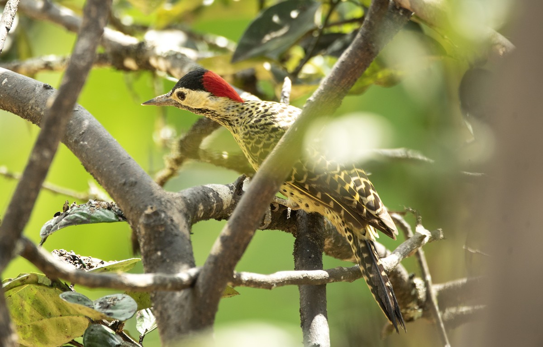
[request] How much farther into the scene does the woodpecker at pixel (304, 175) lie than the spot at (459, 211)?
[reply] 0.301m farther.
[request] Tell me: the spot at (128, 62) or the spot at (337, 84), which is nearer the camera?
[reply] Looks like the spot at (337, 84).
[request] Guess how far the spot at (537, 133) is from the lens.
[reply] Somewhere near 0.283m.
